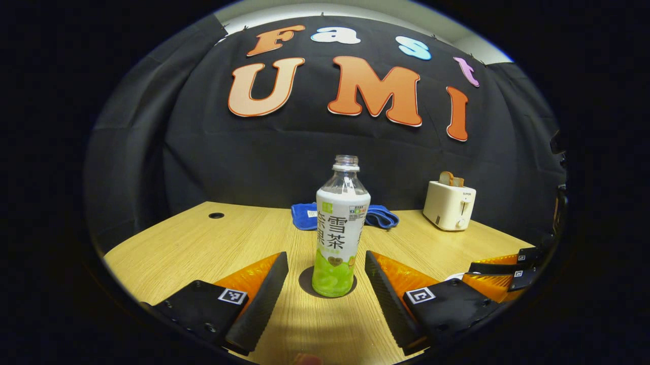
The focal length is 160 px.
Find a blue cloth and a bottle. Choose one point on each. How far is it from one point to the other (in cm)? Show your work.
Blue cloth: at (380, 218), depth ≈ 44.1 cm
Bottle: at (342, 195), depth ≈ 14.4 cm
Gap across the image ≈ 17.6 cm
Depth gap = 44.1 - 14.4 = 29.7 cm
Total distance = √(gap across the image² + depth gap²) = √(17.6² + 29.7²) = 34.5 cm
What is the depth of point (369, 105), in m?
0.474
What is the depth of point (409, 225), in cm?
44.9
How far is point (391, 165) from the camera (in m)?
0.545
